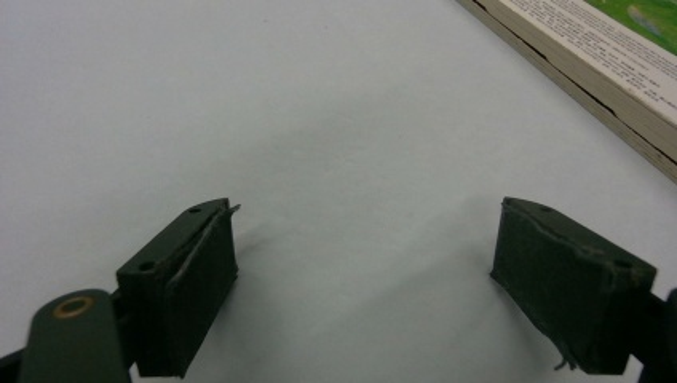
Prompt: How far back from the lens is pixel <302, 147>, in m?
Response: Relative to the camera, pixel <302, 147> sits at a depth of 0.13 m.

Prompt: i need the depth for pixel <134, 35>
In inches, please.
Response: Pixel <134, 35> appears at a camera distance of 6 in.

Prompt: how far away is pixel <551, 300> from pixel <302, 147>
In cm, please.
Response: The vector from pixel <302, 147> to pixel <551, 300> has a length of 9 cm.

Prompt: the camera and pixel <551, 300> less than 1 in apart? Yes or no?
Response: No

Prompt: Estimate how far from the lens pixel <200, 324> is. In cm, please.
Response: Relative to the camera, pixel <200, 324> sits at a depth of 7 cm.

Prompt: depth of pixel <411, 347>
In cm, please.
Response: Along the camera's viewing axis, pixel <411, 347> is 10 cm out.

